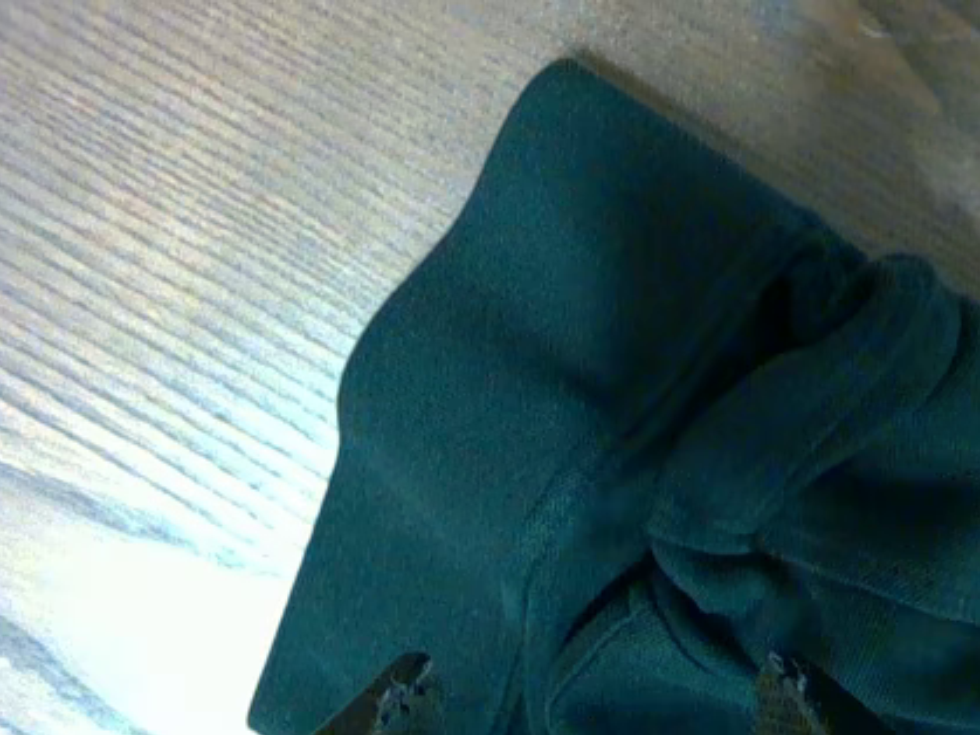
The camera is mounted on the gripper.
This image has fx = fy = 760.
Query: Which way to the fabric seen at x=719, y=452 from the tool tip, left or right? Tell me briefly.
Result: Right, as far as I can tell.
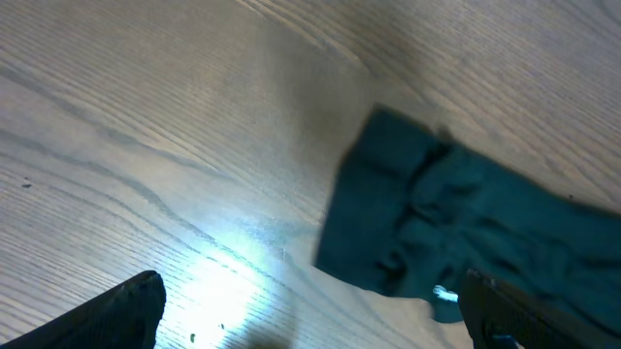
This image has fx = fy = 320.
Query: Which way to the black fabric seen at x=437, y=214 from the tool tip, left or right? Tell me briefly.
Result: Right, as far as I can tell.
